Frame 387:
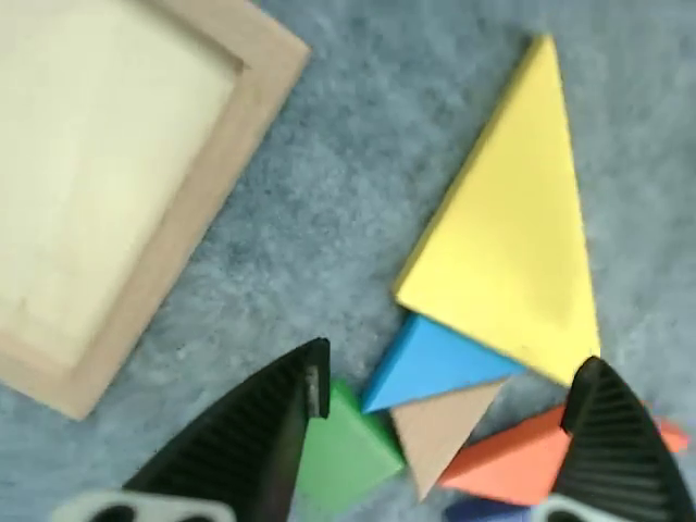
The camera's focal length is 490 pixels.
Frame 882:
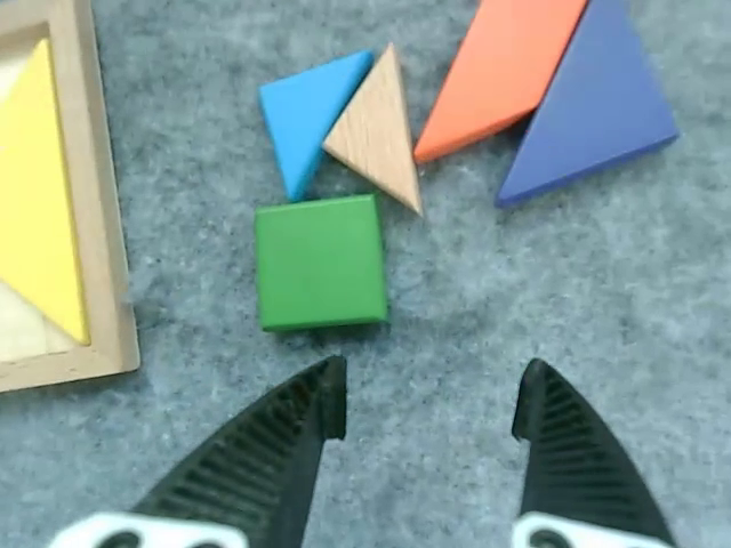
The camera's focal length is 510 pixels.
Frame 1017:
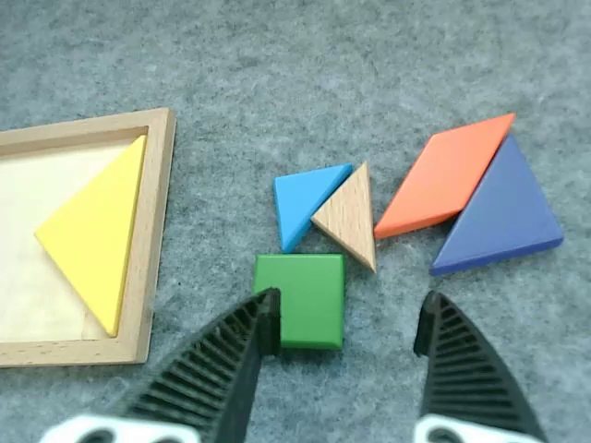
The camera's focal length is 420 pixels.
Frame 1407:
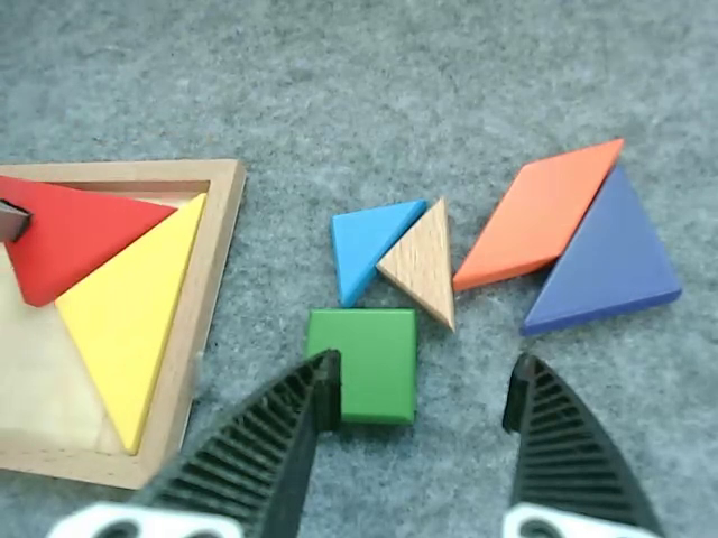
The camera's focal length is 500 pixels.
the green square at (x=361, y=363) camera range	0.15 m.
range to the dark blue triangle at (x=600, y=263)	0.15 m.
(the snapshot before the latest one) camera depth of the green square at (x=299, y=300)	0.15 m.
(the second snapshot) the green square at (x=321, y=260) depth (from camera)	0.14 m.
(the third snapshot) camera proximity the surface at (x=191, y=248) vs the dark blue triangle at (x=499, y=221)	The dark blue triangle at (x=499, y=221).
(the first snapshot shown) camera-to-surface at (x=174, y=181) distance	0.12 m.
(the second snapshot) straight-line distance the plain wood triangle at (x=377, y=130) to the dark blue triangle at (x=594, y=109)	0.05 m.
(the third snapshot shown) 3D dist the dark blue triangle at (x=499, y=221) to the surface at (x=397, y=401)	0.07 m.
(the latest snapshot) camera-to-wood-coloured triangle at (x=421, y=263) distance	0.16 m.
